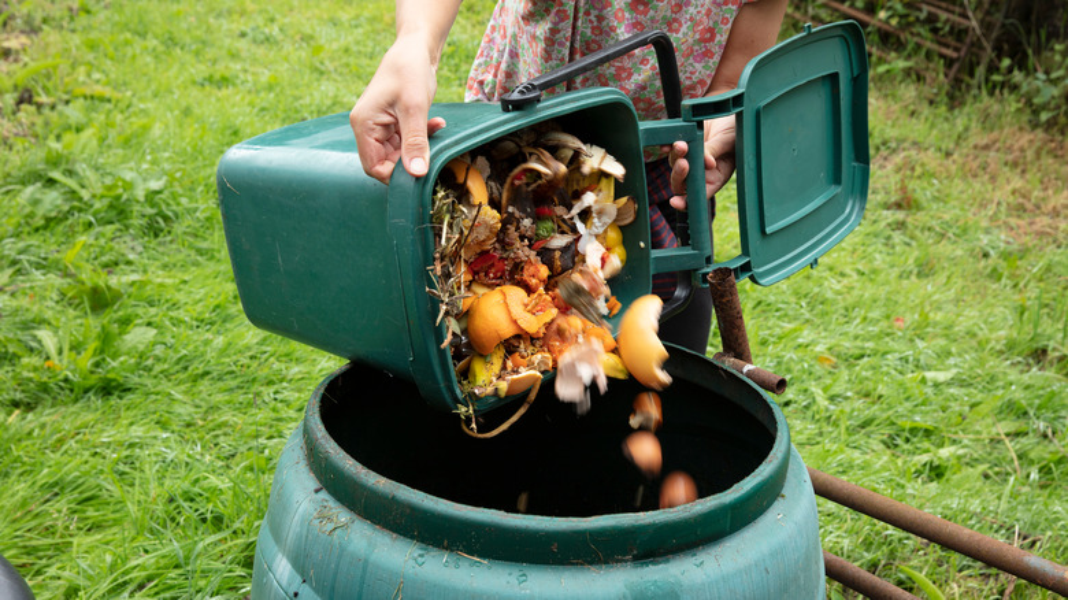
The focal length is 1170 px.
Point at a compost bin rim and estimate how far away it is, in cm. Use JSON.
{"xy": [553, 529], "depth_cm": 87.0}
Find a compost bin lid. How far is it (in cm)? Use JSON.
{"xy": [798, 150], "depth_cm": 122.5}
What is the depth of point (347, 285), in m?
0.966
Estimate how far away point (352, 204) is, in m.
0.941
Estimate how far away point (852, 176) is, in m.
1.305
